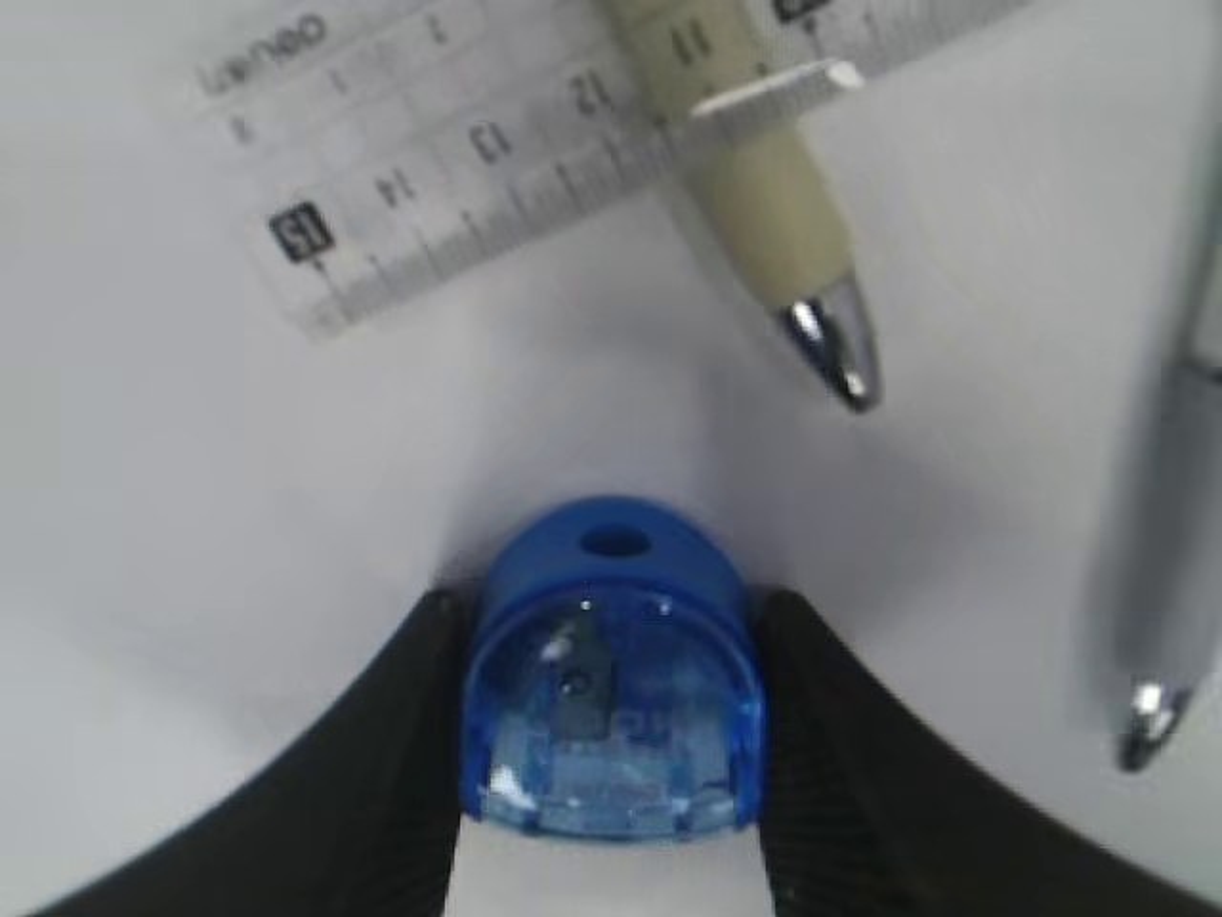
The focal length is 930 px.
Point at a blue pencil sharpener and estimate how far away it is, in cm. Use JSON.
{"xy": [611, 669], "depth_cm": 10.2}
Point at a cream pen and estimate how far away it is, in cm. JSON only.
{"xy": [764, 191], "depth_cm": 9.1}
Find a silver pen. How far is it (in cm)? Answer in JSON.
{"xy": [1175, 518], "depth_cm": 10.8}
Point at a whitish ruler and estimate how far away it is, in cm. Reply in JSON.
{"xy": [480, 182], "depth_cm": 8.9}
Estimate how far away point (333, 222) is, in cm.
9.0
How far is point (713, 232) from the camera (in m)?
0.100
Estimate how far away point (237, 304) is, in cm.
10.5
